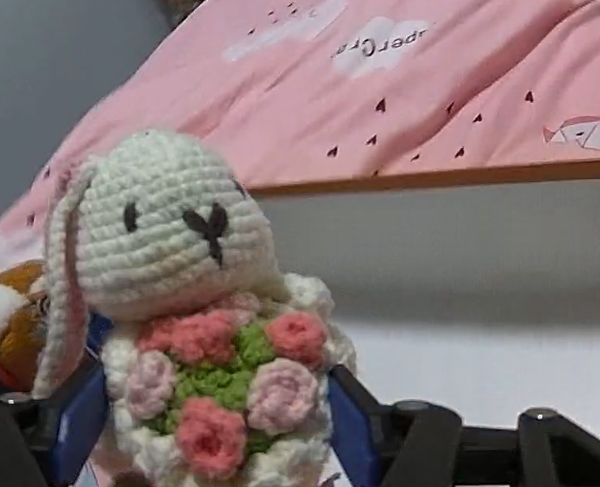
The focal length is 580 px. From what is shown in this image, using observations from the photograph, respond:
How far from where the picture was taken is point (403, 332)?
427mm

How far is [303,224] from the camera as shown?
16.92 inches

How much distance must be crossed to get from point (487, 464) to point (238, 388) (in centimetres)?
5.7

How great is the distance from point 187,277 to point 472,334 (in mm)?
311

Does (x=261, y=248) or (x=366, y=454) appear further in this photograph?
(x=261, y=248)

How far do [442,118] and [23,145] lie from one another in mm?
1518

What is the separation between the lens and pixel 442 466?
0.261 feet

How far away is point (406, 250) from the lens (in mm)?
409

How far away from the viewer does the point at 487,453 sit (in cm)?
8.8

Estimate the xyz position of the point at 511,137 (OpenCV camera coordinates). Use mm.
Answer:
(199, -96, 524)

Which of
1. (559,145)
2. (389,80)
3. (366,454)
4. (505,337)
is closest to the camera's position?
(366,454)

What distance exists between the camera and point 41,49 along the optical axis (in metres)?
1.756

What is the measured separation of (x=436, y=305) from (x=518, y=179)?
0.438ft

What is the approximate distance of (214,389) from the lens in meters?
0.124

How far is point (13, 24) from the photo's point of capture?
5.449ft

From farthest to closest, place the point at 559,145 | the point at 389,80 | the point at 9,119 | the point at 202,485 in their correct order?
the point at 9,119 > the point at 389,80 > the point at 559,145 > the point at 202,485

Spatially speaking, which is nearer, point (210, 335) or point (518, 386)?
point (210, 335)

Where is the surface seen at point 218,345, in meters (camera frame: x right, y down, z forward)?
(-0.017, 0.022, 0.126)

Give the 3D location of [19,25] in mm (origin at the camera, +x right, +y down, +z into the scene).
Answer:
(-890, -713, 1676)

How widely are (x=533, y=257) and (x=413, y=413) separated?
0.298m

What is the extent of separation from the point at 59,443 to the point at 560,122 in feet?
1.737

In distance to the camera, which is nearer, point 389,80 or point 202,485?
point 202,485

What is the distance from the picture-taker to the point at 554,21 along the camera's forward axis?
613 millimetres
